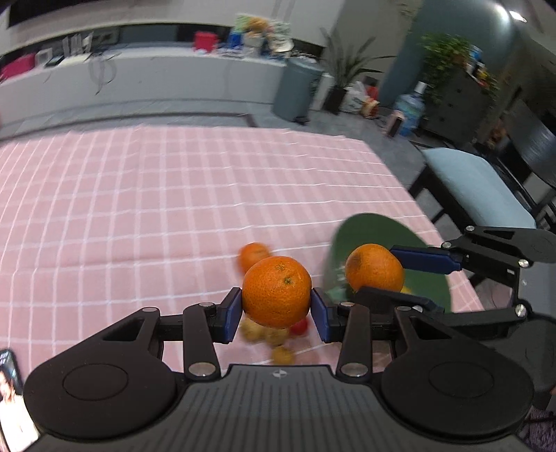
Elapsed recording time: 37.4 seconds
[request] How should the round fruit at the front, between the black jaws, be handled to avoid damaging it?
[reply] It should be held with gentle, even pressure so that its skin is not bruised or punctured.
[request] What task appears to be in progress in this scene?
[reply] Robotic grippers appear to be picking up pieces of fruit from around a bowl on a table, possibly to sort or place them.
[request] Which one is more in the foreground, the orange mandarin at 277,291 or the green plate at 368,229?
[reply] orange mandarin
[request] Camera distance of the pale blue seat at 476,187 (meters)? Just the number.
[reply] 0.558
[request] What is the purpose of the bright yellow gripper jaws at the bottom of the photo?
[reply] The gripper jaws at the bottom of the photo are black rather than yellow, and they appear to be for grasping objects.
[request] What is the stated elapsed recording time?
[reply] 37.4 seconds
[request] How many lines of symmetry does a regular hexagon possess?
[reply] A regular hexagon possesses six lines of symmetry.
